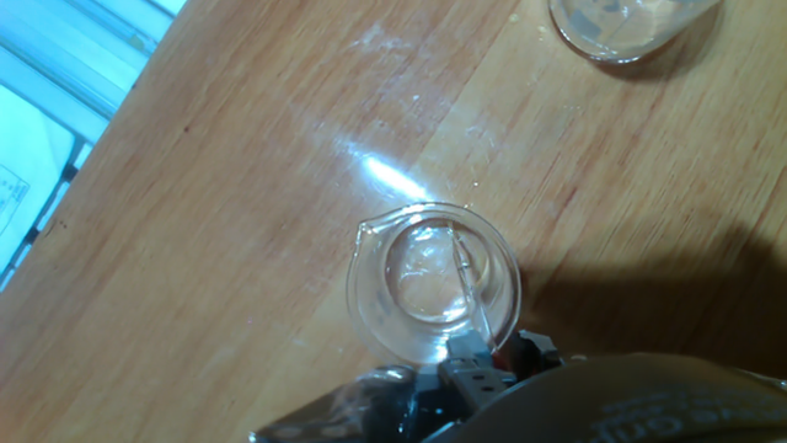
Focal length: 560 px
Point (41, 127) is 0.0 cm above the work surface.
